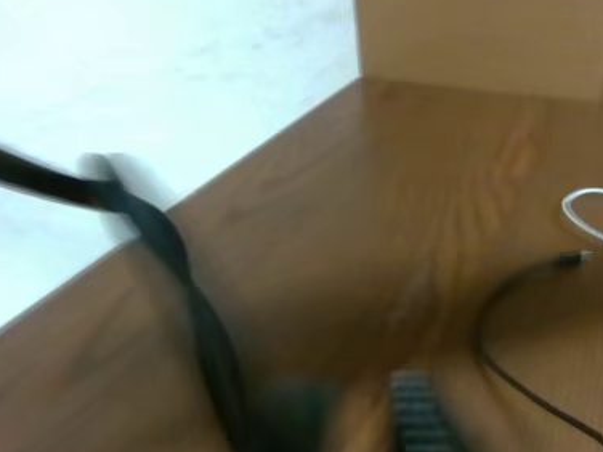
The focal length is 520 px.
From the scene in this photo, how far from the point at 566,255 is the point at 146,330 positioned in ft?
1.264

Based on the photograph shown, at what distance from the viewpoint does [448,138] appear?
708mm

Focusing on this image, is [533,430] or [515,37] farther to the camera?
[515,37]

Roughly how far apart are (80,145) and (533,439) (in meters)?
0.461

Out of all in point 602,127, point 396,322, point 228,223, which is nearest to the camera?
point 396,322

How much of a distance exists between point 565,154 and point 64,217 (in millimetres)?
573

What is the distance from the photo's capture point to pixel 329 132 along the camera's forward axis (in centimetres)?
77.1

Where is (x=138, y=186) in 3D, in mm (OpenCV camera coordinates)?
(-175, -43, 588)

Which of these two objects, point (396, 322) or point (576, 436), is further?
point (396, 322)

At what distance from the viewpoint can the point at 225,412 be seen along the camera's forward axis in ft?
1.247

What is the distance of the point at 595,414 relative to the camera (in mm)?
329

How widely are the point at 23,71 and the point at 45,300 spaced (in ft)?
0.688

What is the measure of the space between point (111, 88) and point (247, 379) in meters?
0.319

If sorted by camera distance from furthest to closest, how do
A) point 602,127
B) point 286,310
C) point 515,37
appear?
point 515,37 > point 602,127 > point 286,310

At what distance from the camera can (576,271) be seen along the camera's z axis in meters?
0.446

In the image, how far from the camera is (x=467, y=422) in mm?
341

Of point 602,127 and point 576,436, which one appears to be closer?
point 576,436

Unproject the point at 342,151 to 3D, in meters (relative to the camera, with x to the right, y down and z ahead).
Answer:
(0.058, -0.102, 0.713)

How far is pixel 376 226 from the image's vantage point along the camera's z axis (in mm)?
551

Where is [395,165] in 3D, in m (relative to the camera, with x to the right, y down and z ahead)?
(0.121, -0.077, 0.658)

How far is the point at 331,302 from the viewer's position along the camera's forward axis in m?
0.461

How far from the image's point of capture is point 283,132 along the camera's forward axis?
790 millimetres

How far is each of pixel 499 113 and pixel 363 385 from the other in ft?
1.780
